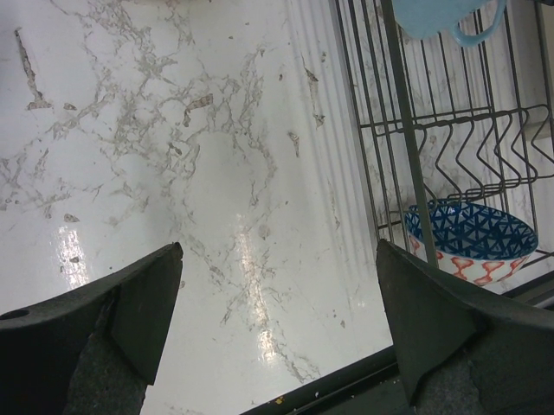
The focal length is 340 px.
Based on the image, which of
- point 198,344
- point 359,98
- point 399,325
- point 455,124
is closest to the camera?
point 399,325

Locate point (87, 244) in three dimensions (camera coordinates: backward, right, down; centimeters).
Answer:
(-27.6, -15.9, 2.9)

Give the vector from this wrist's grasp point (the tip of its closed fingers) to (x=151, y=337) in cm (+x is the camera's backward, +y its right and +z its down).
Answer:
(3.4, -4.3, 2.5)

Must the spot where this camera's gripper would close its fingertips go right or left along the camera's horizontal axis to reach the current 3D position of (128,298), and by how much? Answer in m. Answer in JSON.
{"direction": "left", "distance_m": 0.043}

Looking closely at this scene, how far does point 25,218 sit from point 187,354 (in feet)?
0.575

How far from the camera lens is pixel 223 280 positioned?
31.9 centimetres

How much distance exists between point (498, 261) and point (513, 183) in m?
0.259

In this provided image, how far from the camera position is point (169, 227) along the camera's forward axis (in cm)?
30.1

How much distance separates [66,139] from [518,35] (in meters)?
0.588

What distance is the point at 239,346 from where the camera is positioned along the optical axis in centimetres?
32.6

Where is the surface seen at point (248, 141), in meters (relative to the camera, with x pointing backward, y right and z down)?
(-0.329, -0.032, -0.065)

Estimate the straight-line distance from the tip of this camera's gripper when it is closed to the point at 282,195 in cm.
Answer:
19.5

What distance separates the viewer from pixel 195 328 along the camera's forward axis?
31.0 cm

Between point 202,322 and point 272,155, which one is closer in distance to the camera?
point 202,322

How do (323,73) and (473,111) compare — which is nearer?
(323,73)

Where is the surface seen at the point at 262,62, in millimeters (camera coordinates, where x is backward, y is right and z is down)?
(-334, -19, -144)

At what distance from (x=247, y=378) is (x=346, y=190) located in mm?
216

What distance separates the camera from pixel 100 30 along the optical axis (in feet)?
0.919

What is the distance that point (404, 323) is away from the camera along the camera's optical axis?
0.376 feet

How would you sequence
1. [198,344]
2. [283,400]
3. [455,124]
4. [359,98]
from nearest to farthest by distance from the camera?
[198,344]
[283,400]
[359,98]
[455,124]

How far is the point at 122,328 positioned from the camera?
0.310ft

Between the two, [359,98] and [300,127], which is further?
[359,98]

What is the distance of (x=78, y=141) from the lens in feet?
0.899

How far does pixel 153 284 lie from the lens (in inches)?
4.59

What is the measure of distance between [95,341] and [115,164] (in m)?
0.235

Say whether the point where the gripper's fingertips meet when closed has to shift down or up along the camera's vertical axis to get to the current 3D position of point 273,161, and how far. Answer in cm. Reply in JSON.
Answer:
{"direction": "up", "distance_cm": 6.6}

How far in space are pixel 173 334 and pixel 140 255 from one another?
0.253 ft
